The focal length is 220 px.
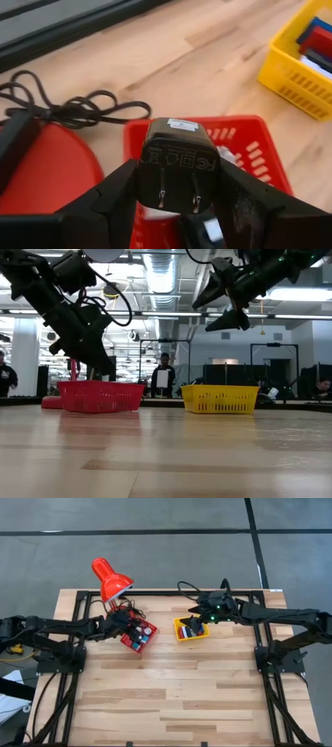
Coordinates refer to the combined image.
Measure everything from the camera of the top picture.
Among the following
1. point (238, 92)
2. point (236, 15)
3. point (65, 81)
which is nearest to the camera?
point (65, 81)

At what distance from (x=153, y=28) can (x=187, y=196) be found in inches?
10.73

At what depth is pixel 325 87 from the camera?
22.6 cm

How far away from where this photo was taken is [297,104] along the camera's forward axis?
10.45 inches

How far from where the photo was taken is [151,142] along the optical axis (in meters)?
0.09

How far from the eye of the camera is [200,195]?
3.58 inches

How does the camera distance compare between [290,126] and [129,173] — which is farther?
[290,126]

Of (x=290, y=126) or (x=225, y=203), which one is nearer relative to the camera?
(x=225, y=203)

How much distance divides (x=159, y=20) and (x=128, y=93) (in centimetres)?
13.7

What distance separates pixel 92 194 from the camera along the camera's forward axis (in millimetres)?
67

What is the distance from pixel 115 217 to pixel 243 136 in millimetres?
147

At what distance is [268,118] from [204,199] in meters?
0.20

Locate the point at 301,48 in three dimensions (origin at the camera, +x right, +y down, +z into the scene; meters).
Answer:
(0.182, -0.102, 0.310)

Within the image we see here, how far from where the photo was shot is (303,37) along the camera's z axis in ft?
1.01

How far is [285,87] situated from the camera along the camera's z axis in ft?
0.85

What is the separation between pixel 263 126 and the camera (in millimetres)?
180

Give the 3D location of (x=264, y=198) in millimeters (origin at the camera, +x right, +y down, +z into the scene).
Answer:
(29, 22, 66)
